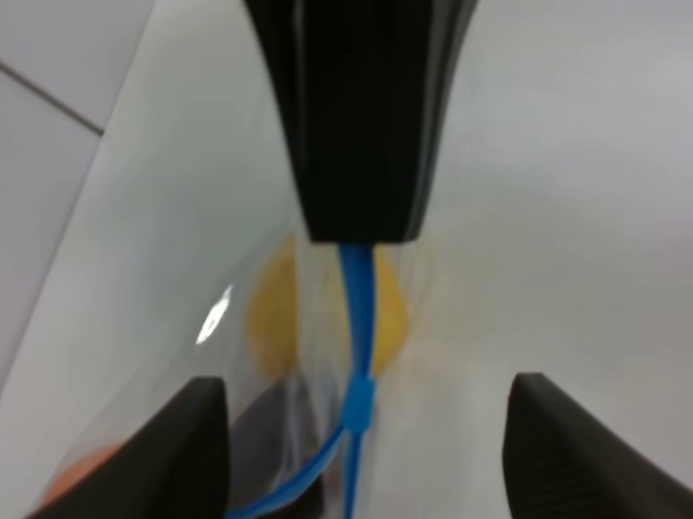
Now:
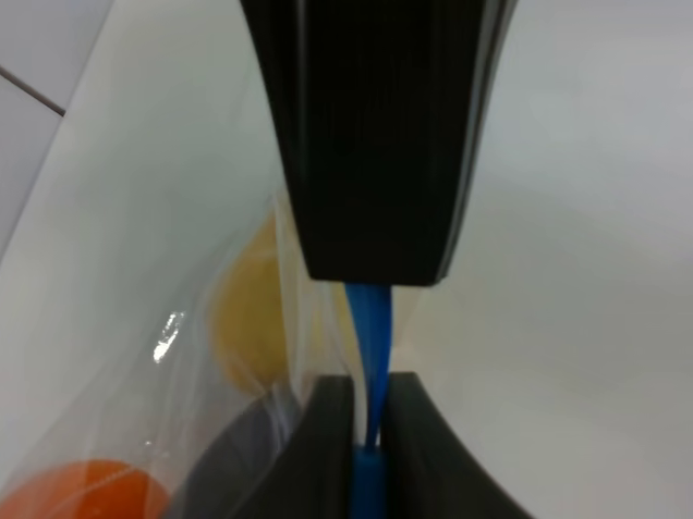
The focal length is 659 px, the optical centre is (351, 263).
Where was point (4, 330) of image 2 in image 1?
[52, 335]
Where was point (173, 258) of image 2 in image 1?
[206, 264]
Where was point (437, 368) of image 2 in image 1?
[448, 357]
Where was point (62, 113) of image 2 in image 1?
[101, 134]
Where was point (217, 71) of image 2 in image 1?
[242, 91]
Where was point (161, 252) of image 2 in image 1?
[194, 259]
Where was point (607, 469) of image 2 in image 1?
hidden
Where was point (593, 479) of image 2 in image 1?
hidden
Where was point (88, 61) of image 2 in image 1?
[123, 85]
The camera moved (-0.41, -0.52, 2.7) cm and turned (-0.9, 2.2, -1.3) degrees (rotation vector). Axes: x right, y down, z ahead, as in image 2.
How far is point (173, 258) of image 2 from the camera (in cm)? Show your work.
Same point in image 1: (206, 264)
Lens distortion: small
Without the rotation = (206, 264) rotated by (0.9, -2.2, 1.3) degrees = (179, 250)
Disparity in y = 250 - 258 = -8 px, too small to triangulate
Depth by eye ~ 36.6 cm
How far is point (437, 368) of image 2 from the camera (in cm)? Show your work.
Same point in image 1: (448, 357)
Lens distortion: small
Without the rotation = (448, 357) rotated by (0.9, -2.2, 1.3) degrees = (420, 348)
Disparity in y = 348 - 368 = -20 px
Pixels from centre = 348 - 263 = 85 px
Depth = (focal length * move down - pixels from centre * move ahead) / disparity = (659 * (-0.52) - 85 * 2.7) / (-20) = (-342.68 - 229.5) / (-20) = -572.18 / (-20) = 28.6 cm
